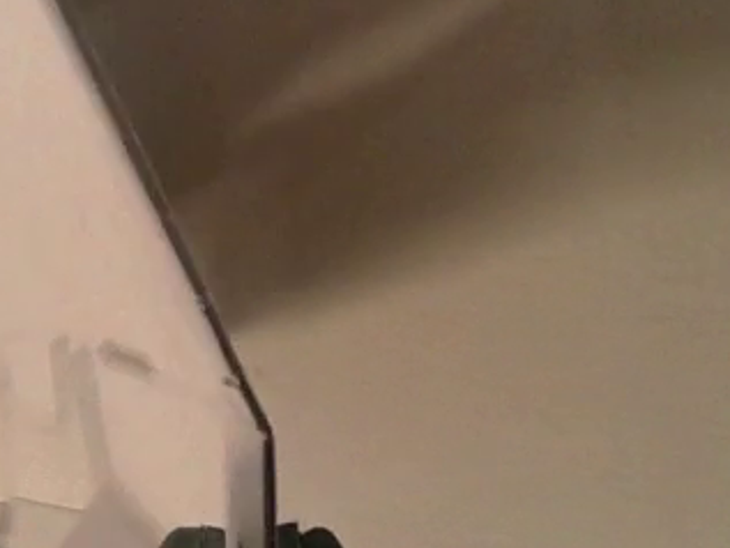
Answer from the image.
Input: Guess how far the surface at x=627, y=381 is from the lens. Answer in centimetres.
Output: 17.1 cm
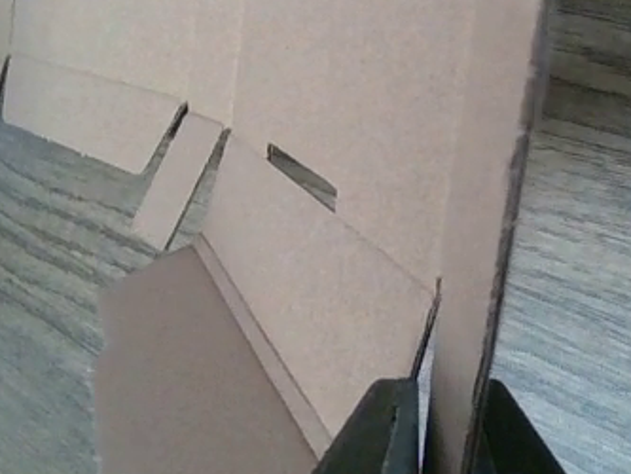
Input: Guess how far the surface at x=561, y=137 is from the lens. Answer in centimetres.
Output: 18.4 cm
